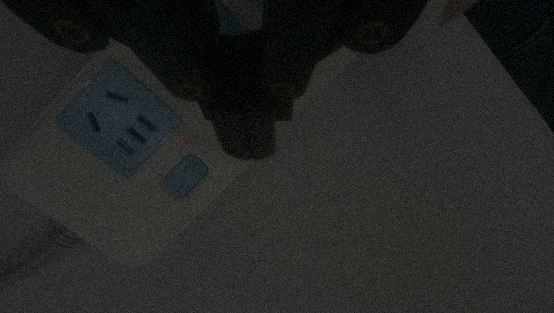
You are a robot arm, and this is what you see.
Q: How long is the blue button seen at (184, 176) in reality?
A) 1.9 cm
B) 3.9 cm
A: A)
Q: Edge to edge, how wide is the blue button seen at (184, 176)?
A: 1.2 cm.
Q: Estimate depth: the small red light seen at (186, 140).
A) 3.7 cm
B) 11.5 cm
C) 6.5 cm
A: B)
